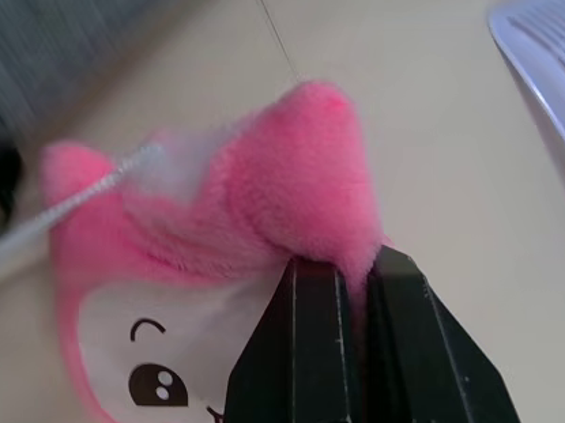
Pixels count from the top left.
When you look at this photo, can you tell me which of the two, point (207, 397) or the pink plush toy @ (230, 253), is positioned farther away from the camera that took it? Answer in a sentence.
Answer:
Point (207, 397) is further away.
